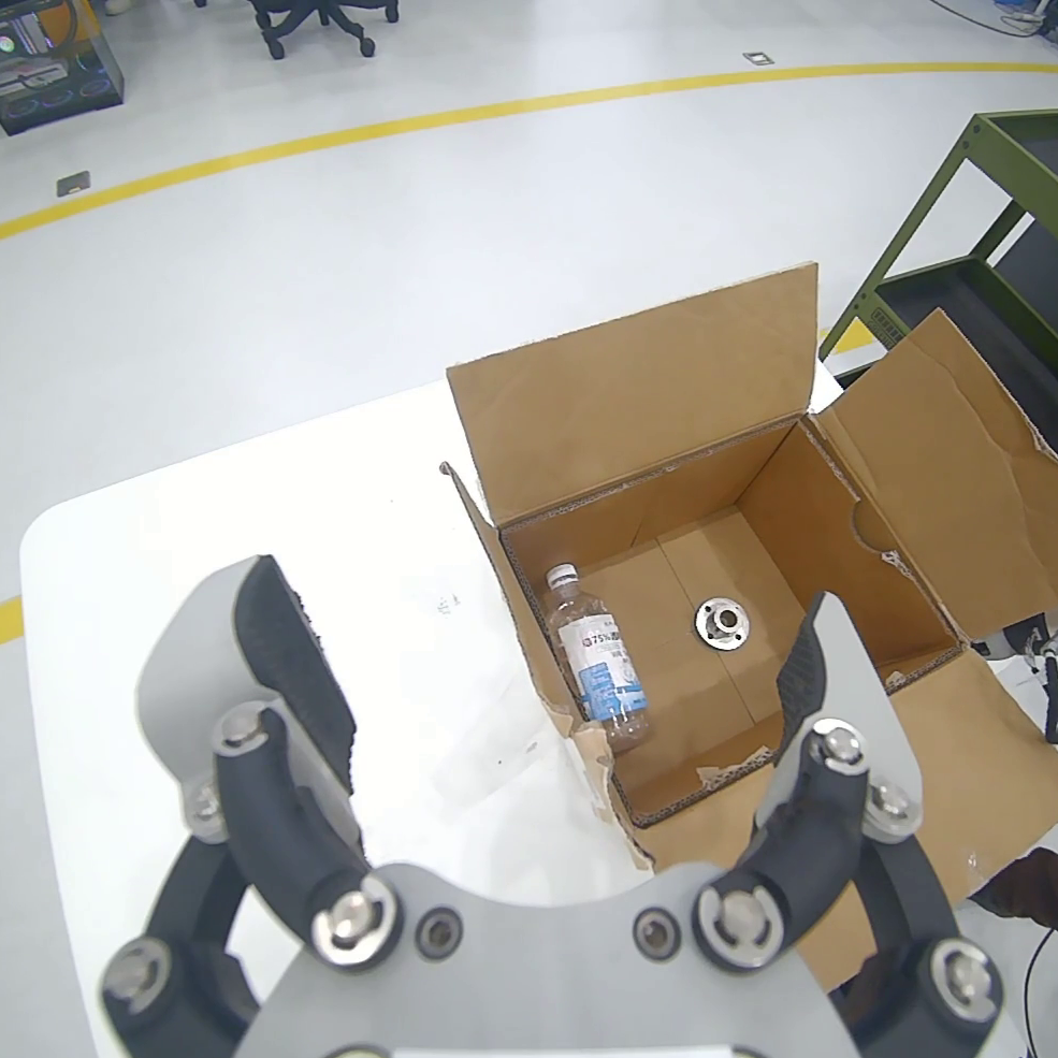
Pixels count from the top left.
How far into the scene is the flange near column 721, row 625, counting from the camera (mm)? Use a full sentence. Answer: In this image, the depth of the flange near column 721, row 625 is roughly 535 mm.
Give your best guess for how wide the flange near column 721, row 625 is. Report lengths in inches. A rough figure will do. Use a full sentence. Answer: The physical width of the flange near column 721, row 625 comes out to 2 in.
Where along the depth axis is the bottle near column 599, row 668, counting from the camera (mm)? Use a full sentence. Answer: From the viewpoint of this photo, the bottle near column 599, row 668 is 450 mm away.
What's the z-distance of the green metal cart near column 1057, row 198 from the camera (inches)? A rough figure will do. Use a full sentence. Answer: The green metal cart near column 1057, row 198 has a depth from the camera of 26 in.
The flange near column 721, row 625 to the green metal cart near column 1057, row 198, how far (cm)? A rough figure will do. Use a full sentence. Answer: The straight-line distance between the flange near column 721, row 625 and the green metal cart near column 1057, row 198 is 81 cm.
